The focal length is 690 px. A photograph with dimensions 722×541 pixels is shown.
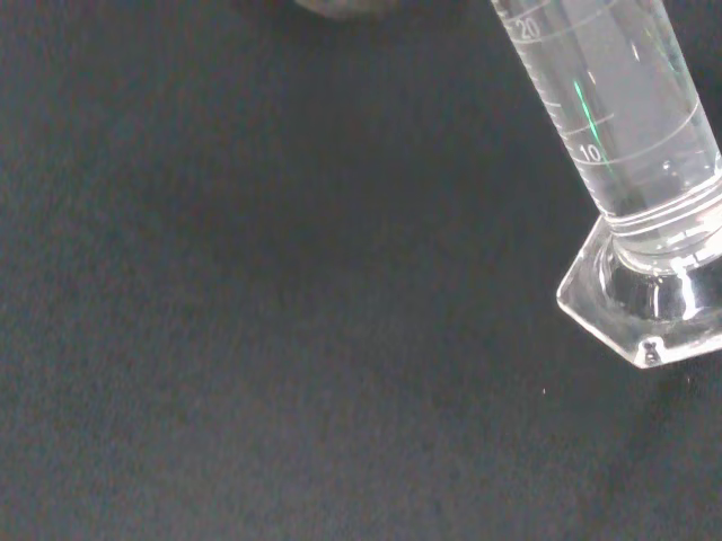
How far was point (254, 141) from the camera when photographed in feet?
0.866

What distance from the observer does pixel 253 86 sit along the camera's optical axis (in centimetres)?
26.6

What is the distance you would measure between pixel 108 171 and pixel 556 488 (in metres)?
0.205

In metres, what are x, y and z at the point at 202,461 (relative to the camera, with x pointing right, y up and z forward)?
(-0.060, -0.071, 0.259)

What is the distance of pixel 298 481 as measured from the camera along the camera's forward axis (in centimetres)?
25.3

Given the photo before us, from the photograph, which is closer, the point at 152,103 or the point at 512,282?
the point at 512,282

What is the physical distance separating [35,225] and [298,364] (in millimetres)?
119

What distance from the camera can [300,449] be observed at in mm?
254

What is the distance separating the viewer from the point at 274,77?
26.5 centimetres

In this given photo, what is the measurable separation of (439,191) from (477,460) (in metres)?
0.098

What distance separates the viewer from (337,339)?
255mm

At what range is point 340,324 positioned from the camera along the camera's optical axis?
255 millimetres

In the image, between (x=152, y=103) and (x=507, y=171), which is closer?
(x=507, y=171)

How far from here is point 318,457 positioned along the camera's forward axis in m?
0.253

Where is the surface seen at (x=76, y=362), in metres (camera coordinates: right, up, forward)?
(-0.111, -0.035, 0.269)

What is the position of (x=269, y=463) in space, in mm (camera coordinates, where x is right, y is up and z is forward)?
(-35, -71, 255)

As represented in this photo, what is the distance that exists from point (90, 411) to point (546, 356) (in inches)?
6.78

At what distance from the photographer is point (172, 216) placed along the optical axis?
26.7 cm

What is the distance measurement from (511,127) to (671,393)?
0.354 feet

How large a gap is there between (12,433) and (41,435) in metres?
0.012
